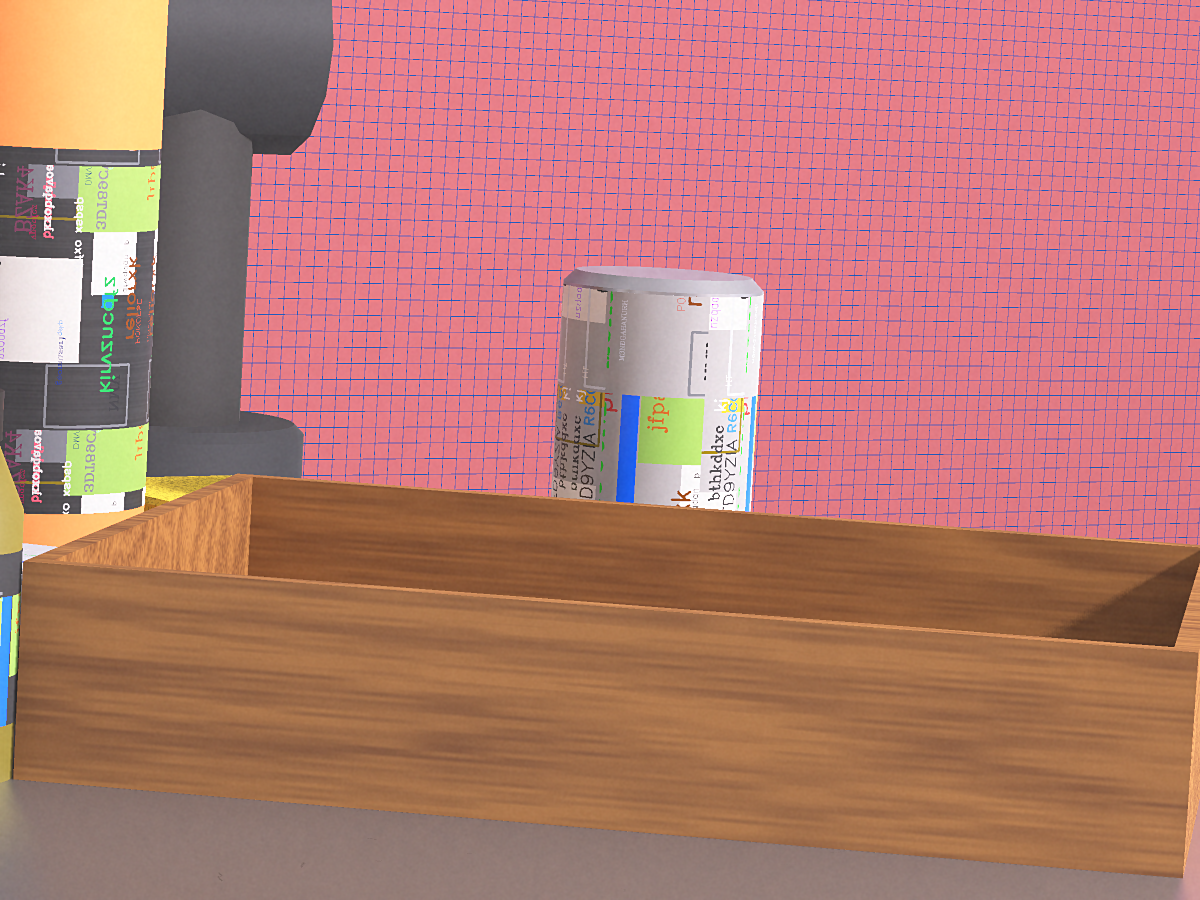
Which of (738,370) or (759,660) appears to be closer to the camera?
(759,660)

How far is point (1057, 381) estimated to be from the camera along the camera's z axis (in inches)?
189.36

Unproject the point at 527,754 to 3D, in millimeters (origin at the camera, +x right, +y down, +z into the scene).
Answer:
(-19, 79, 1240)

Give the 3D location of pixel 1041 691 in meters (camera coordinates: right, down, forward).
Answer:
(0.112, 0.061, 1.217)

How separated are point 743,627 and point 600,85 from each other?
3274 mm

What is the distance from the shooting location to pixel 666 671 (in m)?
1.23

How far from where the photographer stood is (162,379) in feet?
6.08

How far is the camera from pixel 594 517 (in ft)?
4.83

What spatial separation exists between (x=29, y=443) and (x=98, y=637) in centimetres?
26.1

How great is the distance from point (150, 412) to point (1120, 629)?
0.53m

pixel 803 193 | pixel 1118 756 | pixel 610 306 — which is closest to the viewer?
pixel 1118 756

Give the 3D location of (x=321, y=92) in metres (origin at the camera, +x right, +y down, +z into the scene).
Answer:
(-0.108, -0.139, 1.860)

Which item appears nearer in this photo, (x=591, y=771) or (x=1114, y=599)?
(x=591, y=771)

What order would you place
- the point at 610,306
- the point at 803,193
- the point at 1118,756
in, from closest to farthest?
1. the point at 1118,756
2. the point at 610,306
3. the point at 803,193

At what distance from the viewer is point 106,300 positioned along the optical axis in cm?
151.4

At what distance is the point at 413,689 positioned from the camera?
124.3 cm

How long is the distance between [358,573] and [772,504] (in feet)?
10.38

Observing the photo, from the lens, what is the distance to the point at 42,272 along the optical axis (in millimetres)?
1501

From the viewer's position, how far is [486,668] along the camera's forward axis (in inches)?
48.79

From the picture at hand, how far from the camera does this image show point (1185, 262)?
4881 mm

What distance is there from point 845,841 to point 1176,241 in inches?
145.41

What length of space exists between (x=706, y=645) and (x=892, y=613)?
0.24 meters
